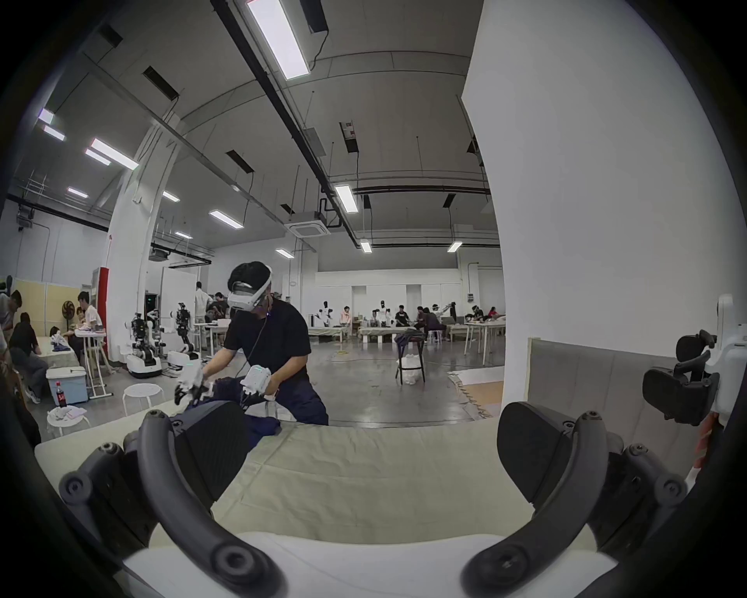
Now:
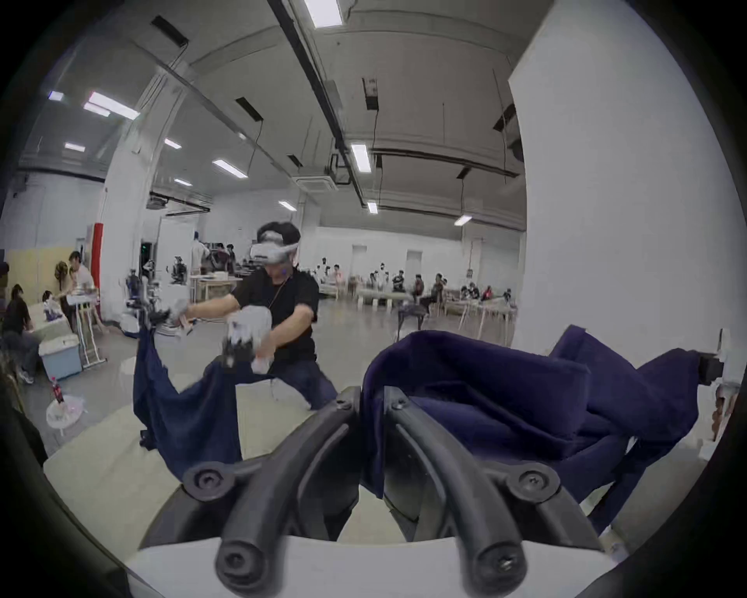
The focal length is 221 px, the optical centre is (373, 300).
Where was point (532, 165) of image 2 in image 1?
[492, 167]
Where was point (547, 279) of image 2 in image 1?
[524, 266]
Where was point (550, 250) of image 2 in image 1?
[521, 238]
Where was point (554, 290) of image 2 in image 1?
[533, 274]
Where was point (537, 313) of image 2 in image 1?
[523, 302]
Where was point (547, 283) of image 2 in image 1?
[525, 270]
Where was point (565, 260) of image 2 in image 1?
[536, 241]
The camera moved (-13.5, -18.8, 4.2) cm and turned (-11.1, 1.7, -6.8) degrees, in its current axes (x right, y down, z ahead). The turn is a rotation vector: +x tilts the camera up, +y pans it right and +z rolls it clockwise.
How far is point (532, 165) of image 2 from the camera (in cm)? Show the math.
Same point in image 1: (492, 167)
Lens distortion: too large to triangulate
Depth by eye ≈ 113.4 cm
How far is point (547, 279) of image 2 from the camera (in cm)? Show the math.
Same point in image 1: (524, 266)
Lens distortion: too large to triangulate
Depth by eye ≈ 106.7 cm
